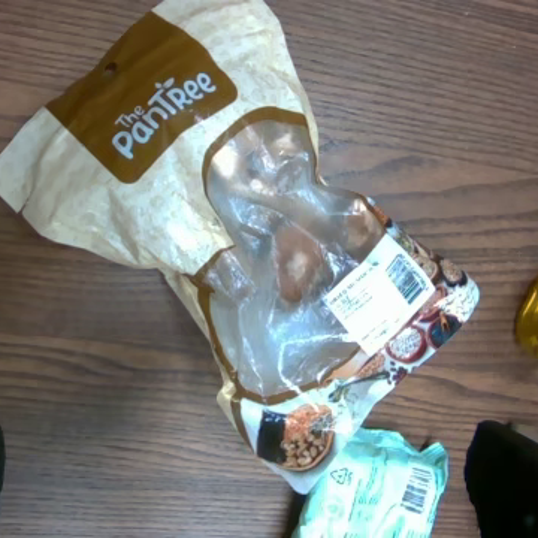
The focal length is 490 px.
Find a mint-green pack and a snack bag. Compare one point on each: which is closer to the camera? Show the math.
Mint-green pack: at (375, 495), depth ≈ 26.0 cm
Snack bag: at (157, 171), depth ≈ 20.1 cm
Depths: 20.1 < 26.0
Closer: snack bag
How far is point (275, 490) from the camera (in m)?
0.274
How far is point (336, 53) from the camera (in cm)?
26.1
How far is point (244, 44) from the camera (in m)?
0.223
